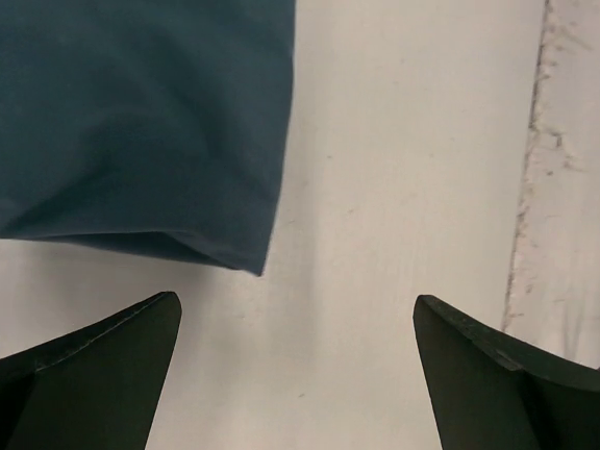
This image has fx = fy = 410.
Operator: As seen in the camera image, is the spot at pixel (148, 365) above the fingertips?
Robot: No.
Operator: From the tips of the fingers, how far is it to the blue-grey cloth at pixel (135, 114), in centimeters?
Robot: ~13.0cm.
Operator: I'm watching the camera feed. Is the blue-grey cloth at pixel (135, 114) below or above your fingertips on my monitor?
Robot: Above.
